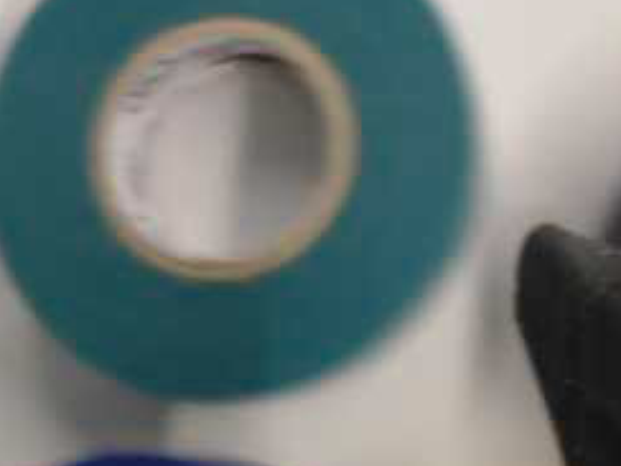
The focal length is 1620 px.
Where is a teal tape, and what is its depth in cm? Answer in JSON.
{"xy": [179, 337], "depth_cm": 22.2}
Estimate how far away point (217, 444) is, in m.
0.24
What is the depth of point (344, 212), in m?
0.22
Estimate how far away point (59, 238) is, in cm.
22.7
